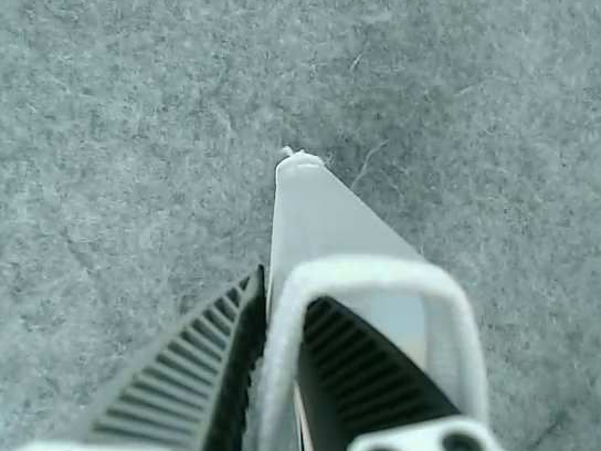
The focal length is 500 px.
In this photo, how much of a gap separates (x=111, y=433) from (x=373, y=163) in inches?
9.25

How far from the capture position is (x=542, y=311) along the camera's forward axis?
1.033ft

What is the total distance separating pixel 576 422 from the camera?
32.3 cm

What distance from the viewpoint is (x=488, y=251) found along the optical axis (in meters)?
0.306

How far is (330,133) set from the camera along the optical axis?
0.937ft

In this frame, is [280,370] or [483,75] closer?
[280,370]

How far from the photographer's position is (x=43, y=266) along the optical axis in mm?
260

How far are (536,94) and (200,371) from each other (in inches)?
11.62

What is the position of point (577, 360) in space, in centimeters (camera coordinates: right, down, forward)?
(18.1, 8.9, 32.1)

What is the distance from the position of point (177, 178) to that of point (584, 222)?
0.843 feet

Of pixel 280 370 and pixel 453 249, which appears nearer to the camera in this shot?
pixel 280 370

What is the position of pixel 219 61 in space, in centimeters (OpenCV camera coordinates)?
(-4.4, -8.9, 27.3)

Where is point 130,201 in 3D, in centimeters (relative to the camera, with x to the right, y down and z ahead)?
(-8.9, -1.2, 26.7)

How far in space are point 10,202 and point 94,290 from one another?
5.9cm

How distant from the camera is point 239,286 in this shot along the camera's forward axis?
0.123 metres

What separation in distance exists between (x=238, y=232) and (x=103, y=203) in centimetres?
7.1

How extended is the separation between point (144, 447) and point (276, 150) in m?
0.217

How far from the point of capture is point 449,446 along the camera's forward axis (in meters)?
0.075

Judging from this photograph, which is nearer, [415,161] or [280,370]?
[280,370]

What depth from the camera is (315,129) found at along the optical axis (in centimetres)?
28.4

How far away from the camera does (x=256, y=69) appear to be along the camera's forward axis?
27.6 centimetres
